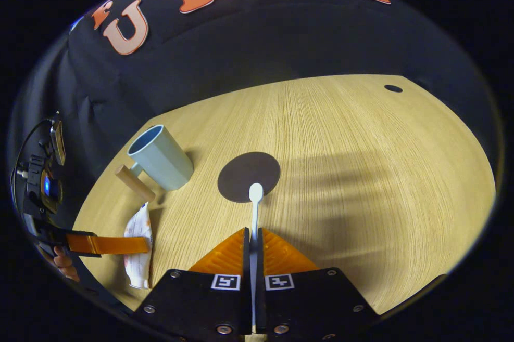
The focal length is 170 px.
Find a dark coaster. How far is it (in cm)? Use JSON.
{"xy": [252, 168], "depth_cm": 23.1}
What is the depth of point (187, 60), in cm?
43.1
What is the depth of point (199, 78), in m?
0.500
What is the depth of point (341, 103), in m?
0.290
